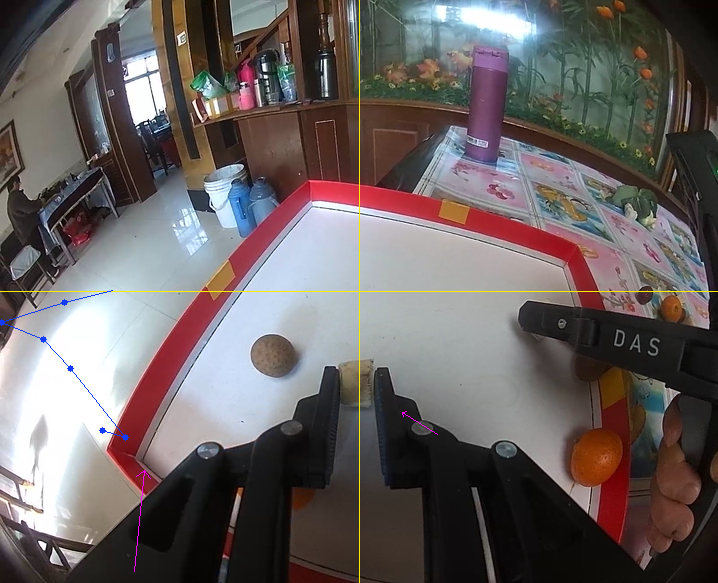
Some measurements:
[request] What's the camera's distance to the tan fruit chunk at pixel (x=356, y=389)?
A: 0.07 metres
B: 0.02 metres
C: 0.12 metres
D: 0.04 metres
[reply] C
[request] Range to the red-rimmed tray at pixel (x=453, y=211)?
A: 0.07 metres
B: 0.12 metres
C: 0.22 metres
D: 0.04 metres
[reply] C
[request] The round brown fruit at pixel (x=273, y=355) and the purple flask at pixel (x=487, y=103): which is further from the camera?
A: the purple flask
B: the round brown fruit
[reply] A
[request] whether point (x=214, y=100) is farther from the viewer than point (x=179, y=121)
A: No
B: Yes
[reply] A
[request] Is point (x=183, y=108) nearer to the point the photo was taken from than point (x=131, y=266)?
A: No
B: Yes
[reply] B
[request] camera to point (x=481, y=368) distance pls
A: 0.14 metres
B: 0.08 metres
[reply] A
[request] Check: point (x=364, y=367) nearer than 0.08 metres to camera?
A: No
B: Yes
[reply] A
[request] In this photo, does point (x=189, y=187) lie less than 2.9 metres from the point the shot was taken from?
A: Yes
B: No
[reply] A
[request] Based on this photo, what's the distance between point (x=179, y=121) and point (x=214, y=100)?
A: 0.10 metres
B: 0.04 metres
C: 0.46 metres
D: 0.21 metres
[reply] C
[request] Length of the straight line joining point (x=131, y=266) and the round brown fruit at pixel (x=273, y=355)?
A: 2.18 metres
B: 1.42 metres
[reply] A
